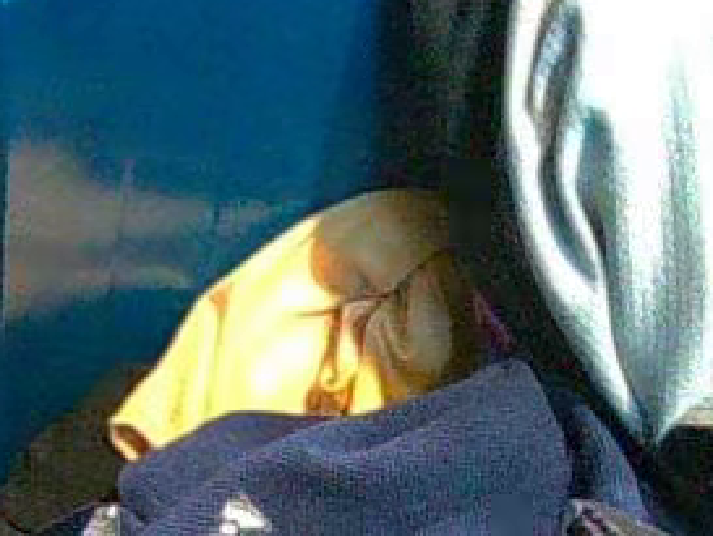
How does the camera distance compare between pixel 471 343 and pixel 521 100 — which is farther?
pixel 471 343

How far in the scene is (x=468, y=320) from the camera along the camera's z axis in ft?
0.982

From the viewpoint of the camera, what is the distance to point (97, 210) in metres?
0.256

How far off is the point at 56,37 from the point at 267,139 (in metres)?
0.089

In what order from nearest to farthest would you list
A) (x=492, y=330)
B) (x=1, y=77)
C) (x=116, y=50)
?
(x=1, y=77) → (x=116, y=50) → (x=492, y=330)

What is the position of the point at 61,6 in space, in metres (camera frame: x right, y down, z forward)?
(-0.057, -0.051, 0.209)

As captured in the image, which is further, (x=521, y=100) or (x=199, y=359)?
(x=199, y=359)

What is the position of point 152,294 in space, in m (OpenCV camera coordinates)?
(-0.057, 0.007, 0.298)

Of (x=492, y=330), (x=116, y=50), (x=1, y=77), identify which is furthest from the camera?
(x=492, y=330)

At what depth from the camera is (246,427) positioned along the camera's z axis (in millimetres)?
252

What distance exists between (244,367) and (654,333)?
0.116m

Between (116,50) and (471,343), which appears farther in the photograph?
(471,343)

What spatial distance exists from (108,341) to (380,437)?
0.317 feet

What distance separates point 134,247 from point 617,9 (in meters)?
0.128

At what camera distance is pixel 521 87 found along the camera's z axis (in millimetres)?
242

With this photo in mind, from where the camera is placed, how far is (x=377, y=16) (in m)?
0.283

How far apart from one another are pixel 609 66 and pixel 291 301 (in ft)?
0.397

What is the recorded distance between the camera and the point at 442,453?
230 millimetres

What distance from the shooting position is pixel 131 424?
28.2 cm

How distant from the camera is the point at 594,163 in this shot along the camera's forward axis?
8.99 inches

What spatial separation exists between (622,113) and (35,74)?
0.115 metres

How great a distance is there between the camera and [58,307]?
10.28 inches

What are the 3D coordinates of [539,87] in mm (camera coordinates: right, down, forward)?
(38, -37, 238)
